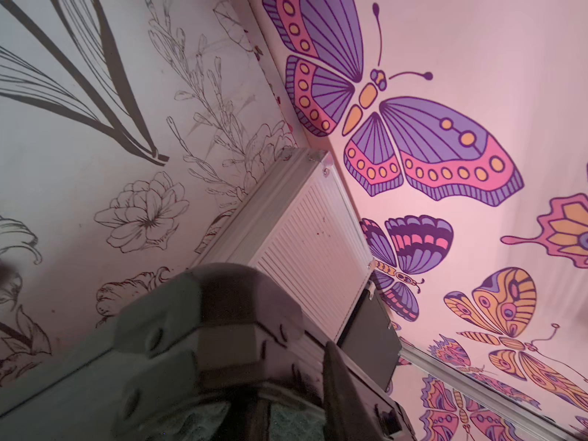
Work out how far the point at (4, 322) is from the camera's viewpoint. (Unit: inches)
6.1

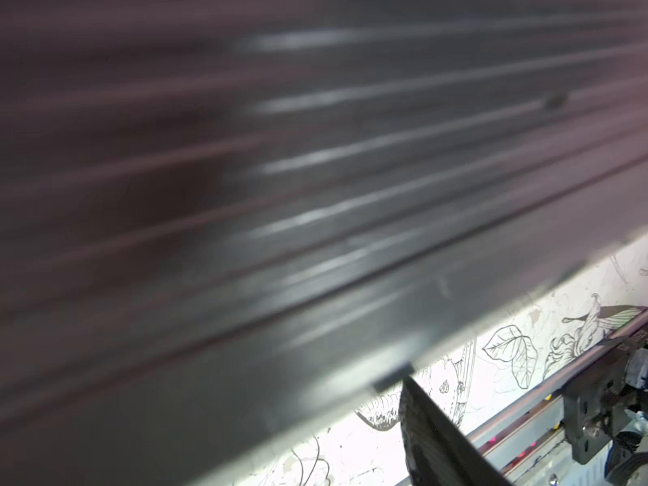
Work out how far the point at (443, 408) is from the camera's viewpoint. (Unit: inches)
7.2

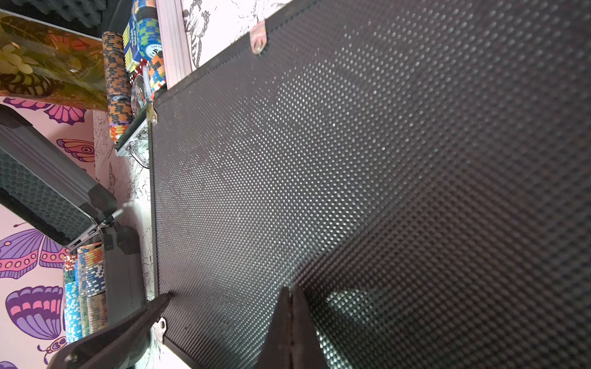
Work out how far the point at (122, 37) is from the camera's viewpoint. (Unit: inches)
14.0

